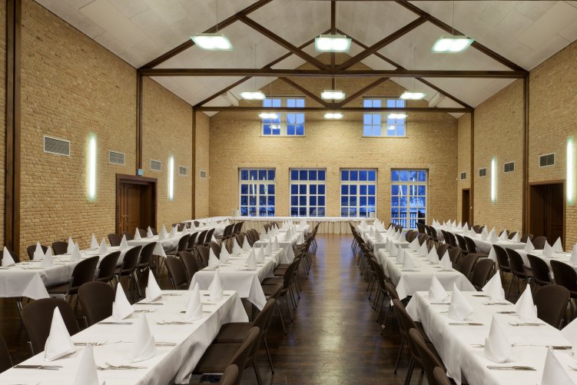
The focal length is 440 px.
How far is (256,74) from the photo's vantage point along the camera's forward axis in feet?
41.7

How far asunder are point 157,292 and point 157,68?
9.87 m

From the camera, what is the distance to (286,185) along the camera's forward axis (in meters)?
18.9

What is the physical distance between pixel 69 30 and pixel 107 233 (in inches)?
174

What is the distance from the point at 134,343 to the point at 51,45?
8.12 meters

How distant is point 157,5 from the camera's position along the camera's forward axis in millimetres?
9740

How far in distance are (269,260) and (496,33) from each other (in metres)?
8.01

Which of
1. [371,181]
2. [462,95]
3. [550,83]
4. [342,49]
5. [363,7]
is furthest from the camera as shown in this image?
[371,181]

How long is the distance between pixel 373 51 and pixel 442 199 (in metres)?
8.39

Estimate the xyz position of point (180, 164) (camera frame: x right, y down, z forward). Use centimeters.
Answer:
(-370, -98, 1579)

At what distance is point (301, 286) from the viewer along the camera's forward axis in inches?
302

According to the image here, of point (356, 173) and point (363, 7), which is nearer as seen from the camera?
point (363, 7)

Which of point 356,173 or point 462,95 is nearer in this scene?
point 462,95

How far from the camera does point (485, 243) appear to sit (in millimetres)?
8984

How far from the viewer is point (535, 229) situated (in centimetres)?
1110

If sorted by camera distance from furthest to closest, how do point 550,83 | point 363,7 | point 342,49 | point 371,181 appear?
point 371,181, point 363,7, point 550,83, point 342,49

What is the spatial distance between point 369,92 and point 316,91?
7.31 ft

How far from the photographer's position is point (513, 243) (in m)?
8.46

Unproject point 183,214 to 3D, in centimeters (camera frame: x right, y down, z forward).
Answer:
(-365, 76, 1596)

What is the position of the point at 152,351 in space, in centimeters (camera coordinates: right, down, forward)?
(-73, 87, 247)

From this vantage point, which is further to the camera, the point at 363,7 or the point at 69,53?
the point at 363,7

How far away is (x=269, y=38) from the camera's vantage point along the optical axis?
44.5ft

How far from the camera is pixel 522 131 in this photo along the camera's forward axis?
11.7 meters
